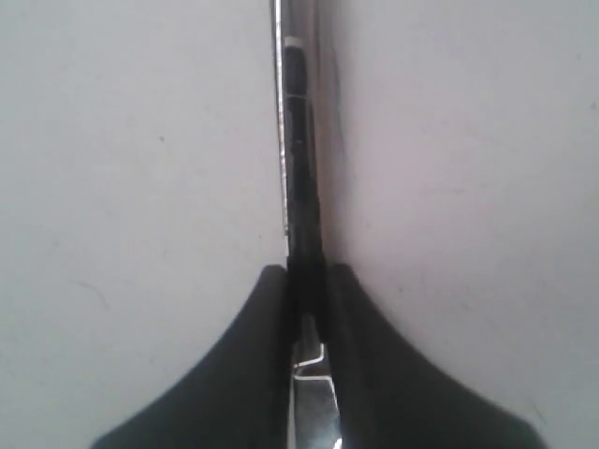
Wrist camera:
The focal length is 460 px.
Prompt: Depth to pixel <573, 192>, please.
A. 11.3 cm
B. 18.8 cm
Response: A

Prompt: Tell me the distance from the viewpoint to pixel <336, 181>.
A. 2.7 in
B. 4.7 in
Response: B

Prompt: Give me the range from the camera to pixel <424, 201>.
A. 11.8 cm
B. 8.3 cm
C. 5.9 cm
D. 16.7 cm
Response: A

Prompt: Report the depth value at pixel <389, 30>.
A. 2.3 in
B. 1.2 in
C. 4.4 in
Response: C

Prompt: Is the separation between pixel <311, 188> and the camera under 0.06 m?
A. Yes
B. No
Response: B

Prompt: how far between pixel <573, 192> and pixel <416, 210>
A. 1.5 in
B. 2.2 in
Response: A

